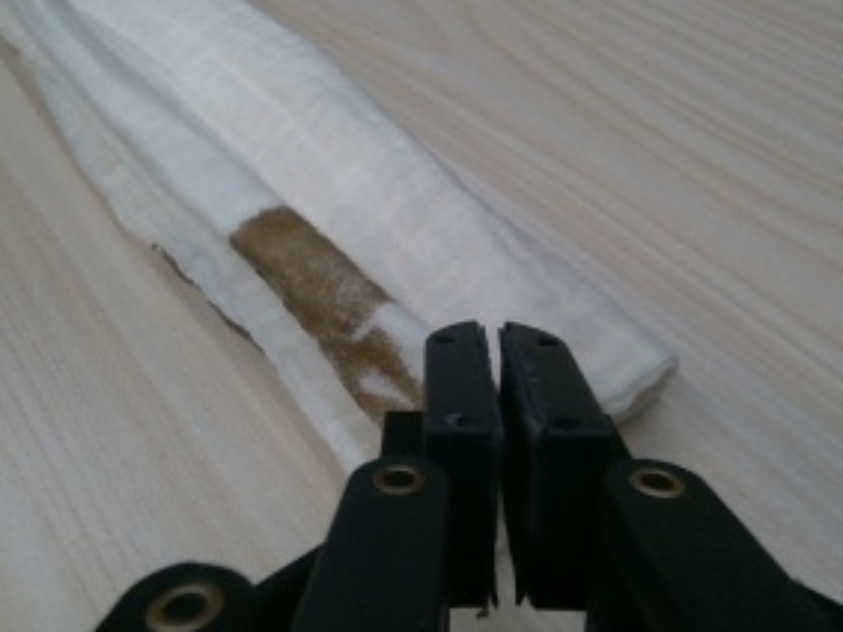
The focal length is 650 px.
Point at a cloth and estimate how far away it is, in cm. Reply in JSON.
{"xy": [248, 162], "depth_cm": 17.0}
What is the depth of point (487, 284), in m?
0.133
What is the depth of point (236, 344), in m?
0.156
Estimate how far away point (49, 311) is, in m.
0.166
